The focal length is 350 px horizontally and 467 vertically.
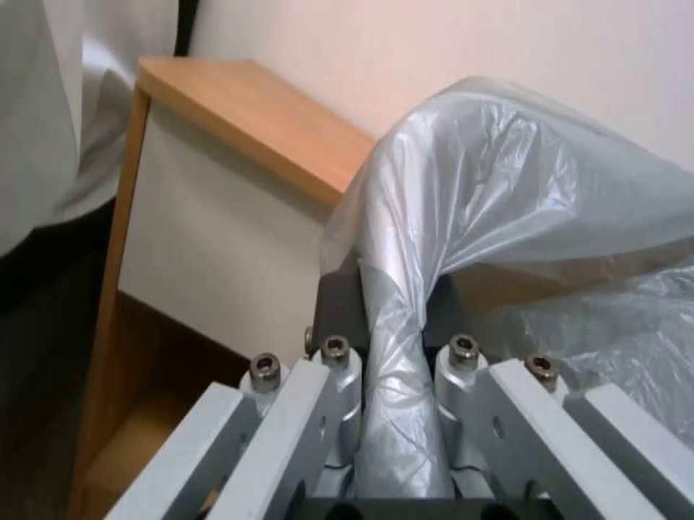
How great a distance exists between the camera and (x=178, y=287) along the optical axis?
1.079 feet

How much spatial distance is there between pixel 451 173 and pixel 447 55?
1.696 feet

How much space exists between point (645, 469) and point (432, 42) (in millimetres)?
581

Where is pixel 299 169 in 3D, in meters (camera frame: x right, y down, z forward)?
(-0.037, -0.053, 0.275)

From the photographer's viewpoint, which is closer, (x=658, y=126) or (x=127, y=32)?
(x=127, y=32)

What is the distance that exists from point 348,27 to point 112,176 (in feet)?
1.23

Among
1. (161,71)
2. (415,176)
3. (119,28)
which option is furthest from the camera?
(119,28)

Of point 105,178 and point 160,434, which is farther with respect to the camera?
point 160,434

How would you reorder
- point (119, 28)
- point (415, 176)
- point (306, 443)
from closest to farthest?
point (306, 443) < point (415, 176) < point (119, 28)

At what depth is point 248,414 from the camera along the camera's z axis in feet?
0.29

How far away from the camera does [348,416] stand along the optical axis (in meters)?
0.09

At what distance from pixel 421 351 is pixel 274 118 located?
0.28 m

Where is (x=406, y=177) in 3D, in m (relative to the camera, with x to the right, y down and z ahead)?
(0.019, -0.020, 0.115)

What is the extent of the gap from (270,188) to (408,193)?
0.20m

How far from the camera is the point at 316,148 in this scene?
33.9 centimetres

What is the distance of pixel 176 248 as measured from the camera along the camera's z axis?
12.48 inches

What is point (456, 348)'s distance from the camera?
94 millimetres

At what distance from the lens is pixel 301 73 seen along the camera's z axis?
22.80 inches

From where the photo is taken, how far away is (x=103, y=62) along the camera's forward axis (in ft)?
1.07

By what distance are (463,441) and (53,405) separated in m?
0.62

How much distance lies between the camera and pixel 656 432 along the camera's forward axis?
71 millimetres

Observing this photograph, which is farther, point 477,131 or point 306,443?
point 477,131

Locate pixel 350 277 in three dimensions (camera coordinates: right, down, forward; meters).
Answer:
(0.001, 0.005, 0.124)
